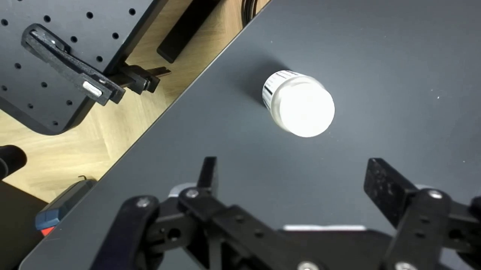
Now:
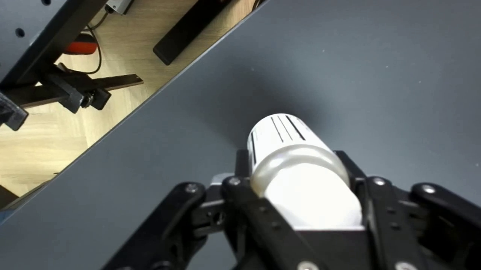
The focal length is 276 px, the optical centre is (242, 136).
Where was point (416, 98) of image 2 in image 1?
[383, 48]
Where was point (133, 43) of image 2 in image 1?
[137, 47]
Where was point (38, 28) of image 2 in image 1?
[127, 32]
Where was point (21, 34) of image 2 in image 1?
[116, 37]
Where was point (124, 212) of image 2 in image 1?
[190, 157]
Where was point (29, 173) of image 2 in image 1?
[56, 179]
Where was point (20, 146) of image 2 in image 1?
[44, 155]
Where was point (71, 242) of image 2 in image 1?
[153, 185]
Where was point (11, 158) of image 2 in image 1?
[37, 167]
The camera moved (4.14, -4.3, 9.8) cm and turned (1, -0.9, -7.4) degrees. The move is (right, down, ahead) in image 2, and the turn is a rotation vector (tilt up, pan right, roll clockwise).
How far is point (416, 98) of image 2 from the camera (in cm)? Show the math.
Match in image 1: (383, 48)
Lens distortion: small
With the camera's turn undone = (383, 48) rotated by (-1, 0.9, 7.4) degrees = (398, 72)
Parallax in y = 72 − 98 = -26 px
Pixels from centre = 72 − 136 = -64 px
Depth = (focal length × move down − pixels from centre × move ahead) ÷ parallax = (276 × (-4.3) − (-64) × 9.8) ÷ (-26) = (-1186.8 − (-627.2)) ÷ (-26) = -559.6 ÷ (-26) = 21.5 cm
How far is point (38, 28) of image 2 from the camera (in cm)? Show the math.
Match in image 1: (127, 32)
Lens distortion: small
With the camera's turn undone = (127, 32) rotated by (-1, 0.9, 7.4) degrees = (147, 25)
Parallax in x = 147 − 38 = 109 px
Pixels from centre = 147 − 242 = -95 px
Depth = (focal length × move right − pixels from centre × move ahead) ÷ parallax = (276 × 4.14 − (-95) × 9.8) ÷ 109 = (1142.64 − (-931)) ÷ 109 = 2073.64 ÷ 109 = 19.0 cm
